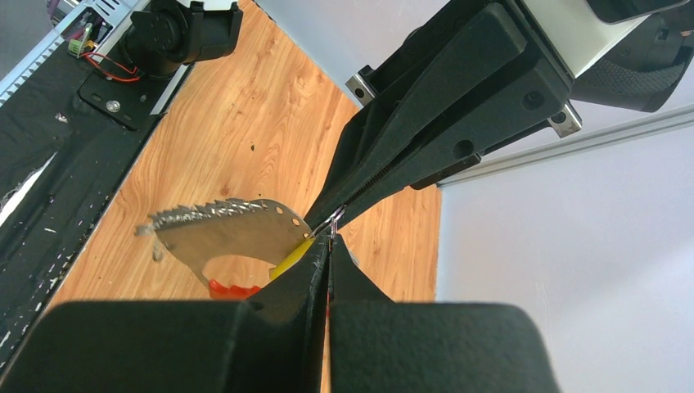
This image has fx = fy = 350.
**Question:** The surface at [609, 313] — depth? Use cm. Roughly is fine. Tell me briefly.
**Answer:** Maybe 65 centimeters.

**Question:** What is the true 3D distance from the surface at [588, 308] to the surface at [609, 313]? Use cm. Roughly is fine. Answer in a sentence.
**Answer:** It comes to 3 centimeters.

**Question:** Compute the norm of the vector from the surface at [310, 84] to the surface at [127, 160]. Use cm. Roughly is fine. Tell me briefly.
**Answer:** approx 38 centimeters

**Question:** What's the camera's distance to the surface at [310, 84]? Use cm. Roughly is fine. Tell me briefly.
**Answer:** About 68 centimeters from the camera.

